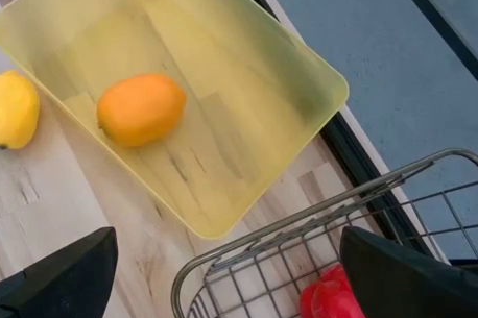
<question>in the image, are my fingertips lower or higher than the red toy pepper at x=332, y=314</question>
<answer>higher</answer>
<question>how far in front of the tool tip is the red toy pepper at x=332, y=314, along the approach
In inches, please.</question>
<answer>4.0 inches</answer>
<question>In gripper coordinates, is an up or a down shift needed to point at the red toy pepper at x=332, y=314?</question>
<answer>down</answer>
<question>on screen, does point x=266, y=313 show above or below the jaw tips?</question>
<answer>below</answer>
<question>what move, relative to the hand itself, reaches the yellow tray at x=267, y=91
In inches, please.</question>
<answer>2.4 inches right / 1.0 inches up / 10.6 inches forward</answer>
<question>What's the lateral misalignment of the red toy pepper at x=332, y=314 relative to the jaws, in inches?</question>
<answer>3.4 inches right</answer>
